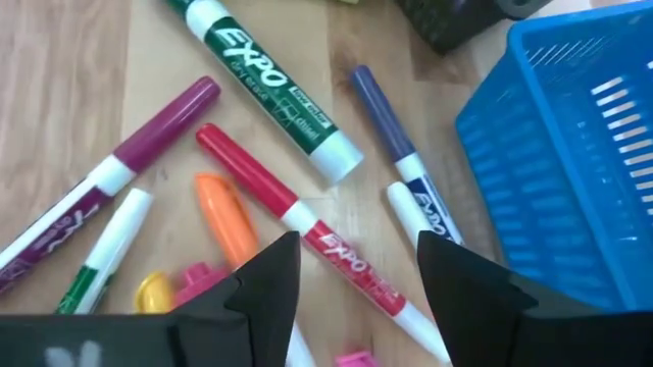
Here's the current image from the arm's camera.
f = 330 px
**Between saying the black perforated plastic basket near x=450, y=20 is on the photo's right and saying it is on the photo's left, which is the mistake, the second or the first?**
The second.

**For someone being photographed and looking back at this camera, is the orange cap near x=222, y=208 on their left or right?**
Right.

**With the camera turning rightward, would whatever is at the centre of the current view leave the shot later or earlier than the orange cap near x=222, y=208?**
Later.

